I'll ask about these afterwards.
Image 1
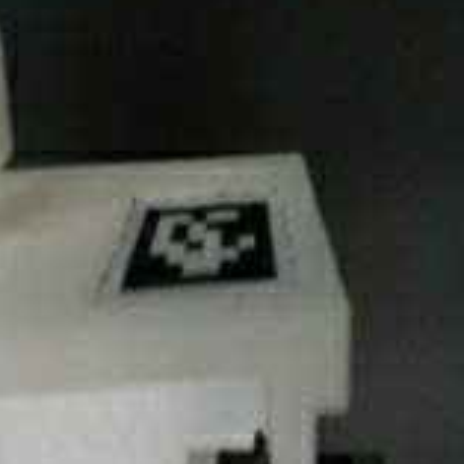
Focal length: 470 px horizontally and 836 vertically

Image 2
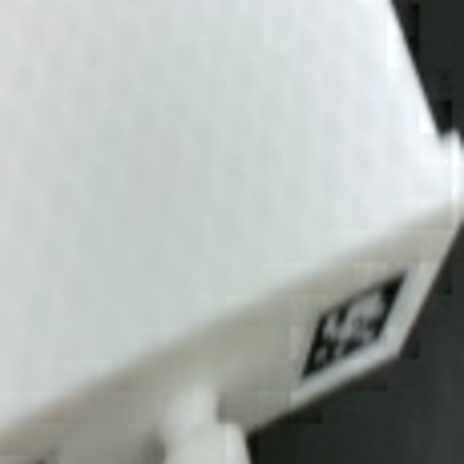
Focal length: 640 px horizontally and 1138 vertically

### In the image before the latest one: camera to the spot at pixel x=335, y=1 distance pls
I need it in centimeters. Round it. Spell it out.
Fourteen centimetres.

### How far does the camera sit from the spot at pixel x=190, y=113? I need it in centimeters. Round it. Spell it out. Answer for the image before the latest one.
Fifteen centimetres.

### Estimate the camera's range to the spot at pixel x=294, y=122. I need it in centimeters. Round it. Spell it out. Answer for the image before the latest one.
Fifteen centimetres.

